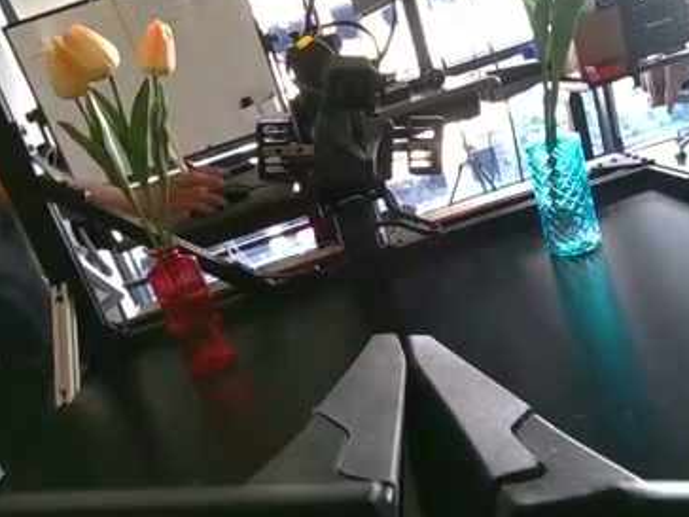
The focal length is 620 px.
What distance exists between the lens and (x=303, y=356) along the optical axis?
1.945ft

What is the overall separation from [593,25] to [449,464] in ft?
8.12

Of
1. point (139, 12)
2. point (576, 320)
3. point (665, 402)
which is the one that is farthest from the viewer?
point (139, 12)

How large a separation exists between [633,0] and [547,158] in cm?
191.4

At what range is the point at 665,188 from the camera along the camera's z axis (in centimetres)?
71.0

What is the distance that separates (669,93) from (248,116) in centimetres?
225.0

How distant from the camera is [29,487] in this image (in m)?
0.52

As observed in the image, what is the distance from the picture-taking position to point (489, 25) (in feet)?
10.65

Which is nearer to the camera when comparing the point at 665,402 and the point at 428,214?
the point at 665,402

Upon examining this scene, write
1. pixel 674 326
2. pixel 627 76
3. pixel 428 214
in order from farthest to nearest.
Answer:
pixel 627 76 > pixel 428 214 > pixel 674 326

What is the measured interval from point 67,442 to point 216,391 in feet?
0.48

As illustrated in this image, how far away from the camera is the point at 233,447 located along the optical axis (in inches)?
18.70

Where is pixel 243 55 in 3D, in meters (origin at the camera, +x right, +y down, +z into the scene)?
(-0.510, -1.022, 3.105)

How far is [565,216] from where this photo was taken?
609 millimetres

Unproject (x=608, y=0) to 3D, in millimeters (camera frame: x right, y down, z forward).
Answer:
(936, -912, 2147)

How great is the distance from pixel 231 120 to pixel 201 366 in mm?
2709

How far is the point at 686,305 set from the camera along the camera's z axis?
0.46m

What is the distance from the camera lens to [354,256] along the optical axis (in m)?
0.77

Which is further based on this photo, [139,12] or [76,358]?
[139,12]

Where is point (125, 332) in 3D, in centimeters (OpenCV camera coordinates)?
(-27.7, 9.4, 78.4)

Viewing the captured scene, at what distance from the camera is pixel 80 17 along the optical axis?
303.0 centimetres

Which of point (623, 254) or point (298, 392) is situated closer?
point (298, 392)

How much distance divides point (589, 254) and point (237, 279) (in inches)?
15.96
